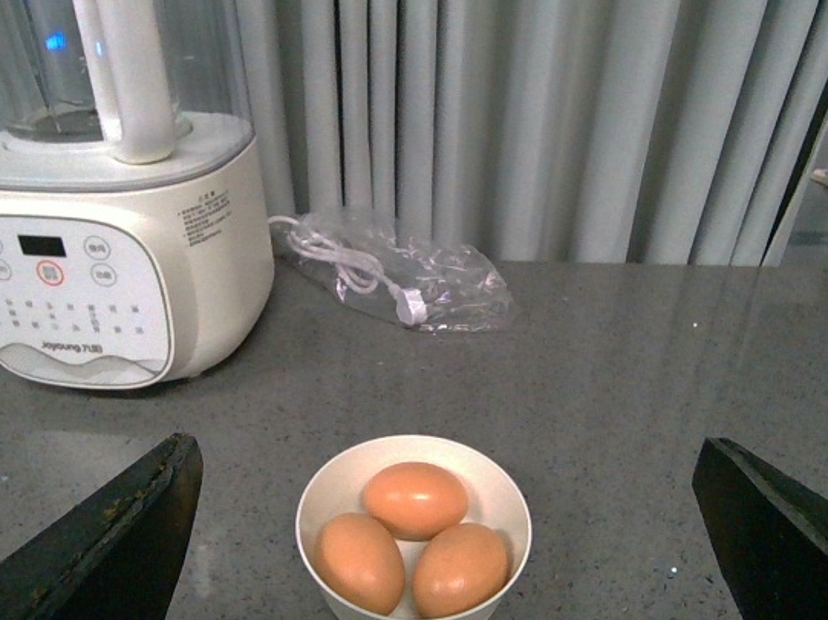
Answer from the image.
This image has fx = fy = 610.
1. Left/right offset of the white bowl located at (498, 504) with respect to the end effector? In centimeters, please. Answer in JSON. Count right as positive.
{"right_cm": 5.1}
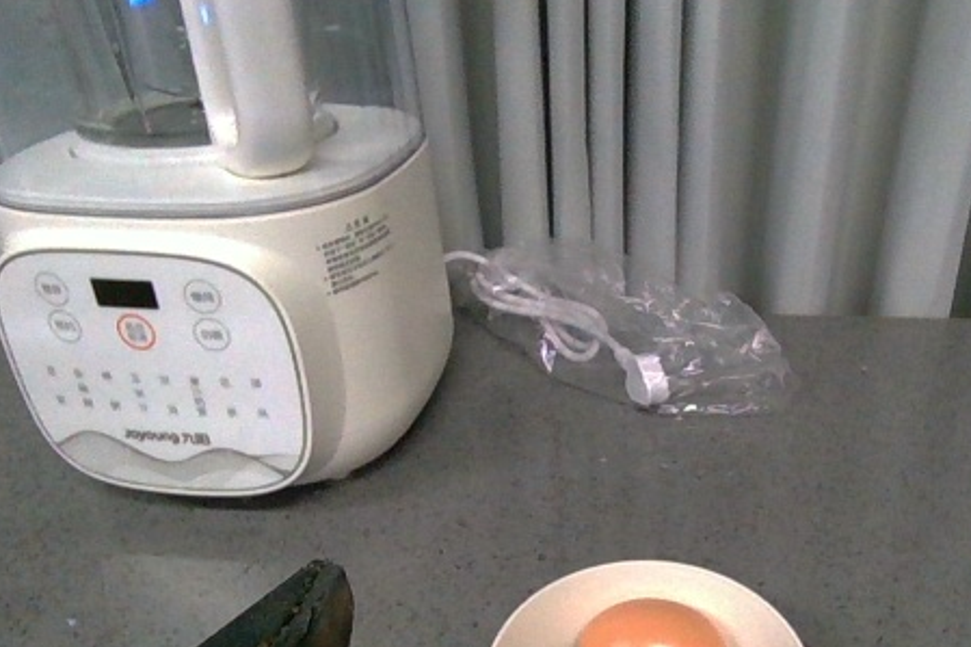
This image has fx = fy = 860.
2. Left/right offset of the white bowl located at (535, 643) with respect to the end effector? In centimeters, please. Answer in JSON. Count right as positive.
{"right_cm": -4.0}
